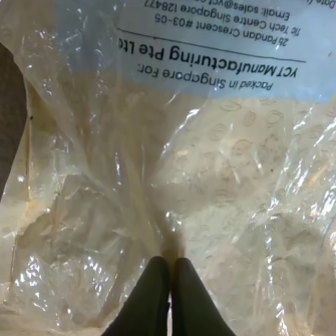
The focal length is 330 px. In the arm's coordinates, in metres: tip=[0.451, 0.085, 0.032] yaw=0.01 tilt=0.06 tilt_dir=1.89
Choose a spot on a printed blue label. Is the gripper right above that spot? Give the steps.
Printed blue label: at (232, 25)
Spot straight below the gripper: (169, 240)
Offset right in the picture ≈ 0.018 m
Offset up in the picture ≈ 0.068 m
Picture right, in the arm's axes = (cos(yaw), sin(yaw)) = (cos(0.01), sin(0.01)) = (1.000, 0.010)
Picture up, in the arm's axes = (-sin(yaw), cos(yaw)) = (-0.010, 1.000)
Move = offset right × picture right + offset up × picture up = 0.018 × (1.000, 0.010) + 0.068 × (-0.010, 1.000) = (0.017, 0.068) m
New position = tip + move = (0.451, 0.085) + (0.017, 0.068) = (0.468, 0.153) m
Distance to move = √(0.017² + 0.068²) = 0.070 m
Lined up (within 0.02 m)? 0.070 ≥ 0.02, so no
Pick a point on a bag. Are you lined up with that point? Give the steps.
Bag: at (202, 125)
Spot straight below the gripper: (169, 240)
Offset right in the picture ≈ 0.010 m
Offset up in the picture ≈ 0.038 m
Picture right, in the arm's axes = (cos(yaw), sin(yaw)) = (cos(0.01), sin(0.01)) = (1.000, 0.010)
Picture up, in the arm's axes = (-sin(yaw), cos(yaw)) = (-0.010, 1.000)
Move = offset right × picture right + offset up × picture up = 0.010 × (1.000, 0.010) + 0.038 × (-0.010, 1.000) = (0.010, 0.038) m
New position = tip + move = (0.451, 0.085) + (0.010, 0.038) = (0.461, 0.123) m
Distance to move = √(0.010² + 0.038²) = 0.039 m
Lined up (within 0.02 m)? 0.039 ≥ 0.02, so no
